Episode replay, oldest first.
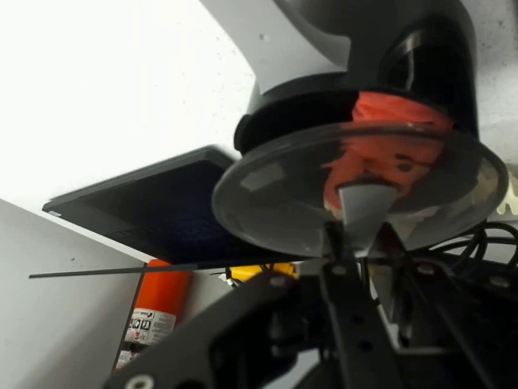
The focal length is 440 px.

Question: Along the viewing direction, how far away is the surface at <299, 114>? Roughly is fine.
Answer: 0.14 m.

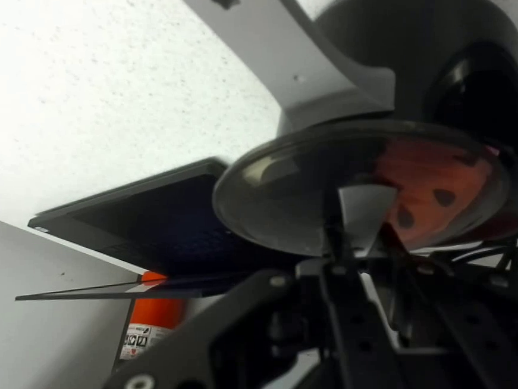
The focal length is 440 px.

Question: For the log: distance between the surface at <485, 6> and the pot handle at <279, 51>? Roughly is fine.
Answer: 0.11 m.

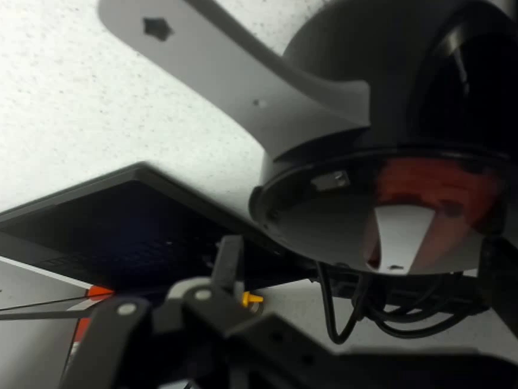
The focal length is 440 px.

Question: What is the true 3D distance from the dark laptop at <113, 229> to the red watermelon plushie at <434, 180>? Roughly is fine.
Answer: 0.37 m.

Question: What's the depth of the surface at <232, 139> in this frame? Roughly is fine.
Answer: 0.28 m.

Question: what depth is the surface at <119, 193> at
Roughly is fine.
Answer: 0.35 m.

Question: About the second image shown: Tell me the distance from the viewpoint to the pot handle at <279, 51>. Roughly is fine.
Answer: 0.11 m.

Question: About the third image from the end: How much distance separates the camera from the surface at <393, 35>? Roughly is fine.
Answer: 0.16 m.

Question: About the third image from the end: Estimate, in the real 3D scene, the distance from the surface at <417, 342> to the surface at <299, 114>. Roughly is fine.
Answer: 0.08 m.

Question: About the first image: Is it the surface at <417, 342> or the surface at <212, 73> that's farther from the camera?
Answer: The surface at <212, 73>.

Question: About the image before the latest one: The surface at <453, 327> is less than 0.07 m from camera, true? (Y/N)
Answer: N.

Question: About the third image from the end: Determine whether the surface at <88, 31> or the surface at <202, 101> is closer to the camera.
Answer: The surface at <88, 31>.

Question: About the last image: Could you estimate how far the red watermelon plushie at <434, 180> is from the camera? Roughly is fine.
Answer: 0.13 m.

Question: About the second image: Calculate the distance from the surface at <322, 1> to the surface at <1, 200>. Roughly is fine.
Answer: 0.51 m.

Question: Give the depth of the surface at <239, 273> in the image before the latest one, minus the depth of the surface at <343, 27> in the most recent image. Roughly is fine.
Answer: 0.43 m.

